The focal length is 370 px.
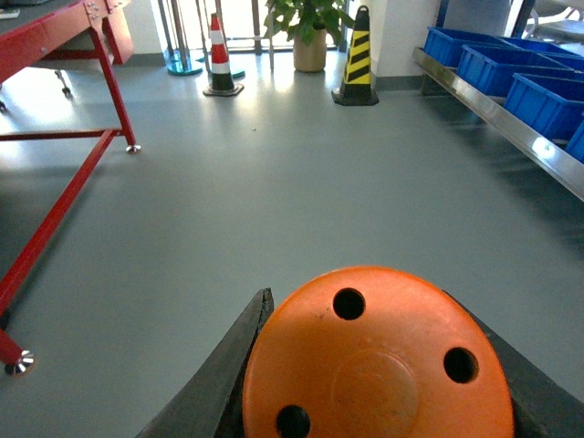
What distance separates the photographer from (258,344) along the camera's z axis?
0.226 ft

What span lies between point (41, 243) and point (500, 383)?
168.8cm

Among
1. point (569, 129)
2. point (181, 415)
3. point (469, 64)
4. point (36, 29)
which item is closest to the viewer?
point (181, 415)

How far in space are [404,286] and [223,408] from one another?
39mm

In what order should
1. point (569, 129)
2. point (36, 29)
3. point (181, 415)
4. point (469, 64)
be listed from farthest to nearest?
point (469, 64), point (569, 129), point (36, 29), point (181, 415)

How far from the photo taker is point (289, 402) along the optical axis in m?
0.063

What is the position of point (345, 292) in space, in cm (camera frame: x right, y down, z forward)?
(0.9, 1.2, 6.9)

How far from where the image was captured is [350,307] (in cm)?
7.0

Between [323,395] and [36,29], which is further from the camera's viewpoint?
[36,29]

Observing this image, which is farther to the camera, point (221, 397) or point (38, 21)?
point (38, 21)

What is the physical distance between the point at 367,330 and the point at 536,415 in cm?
3.1

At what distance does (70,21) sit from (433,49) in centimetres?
209.0

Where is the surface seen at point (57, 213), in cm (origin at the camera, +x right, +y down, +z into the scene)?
(-101.7, -5.5, 152.9)

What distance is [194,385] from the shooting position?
0.217ft

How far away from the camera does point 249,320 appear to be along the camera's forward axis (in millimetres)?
78

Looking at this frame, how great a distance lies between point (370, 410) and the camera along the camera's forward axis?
60 mm

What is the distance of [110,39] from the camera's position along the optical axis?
1.982m

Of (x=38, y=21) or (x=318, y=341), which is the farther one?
(x=38, y=21)

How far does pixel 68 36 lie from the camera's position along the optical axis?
150.1 centimetres

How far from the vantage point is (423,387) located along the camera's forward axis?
6.2 cm

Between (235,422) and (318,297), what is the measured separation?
0.026 m

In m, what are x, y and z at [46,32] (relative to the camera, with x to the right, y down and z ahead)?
(-0.941, -0.728, 1.355)

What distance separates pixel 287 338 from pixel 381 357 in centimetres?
1.7
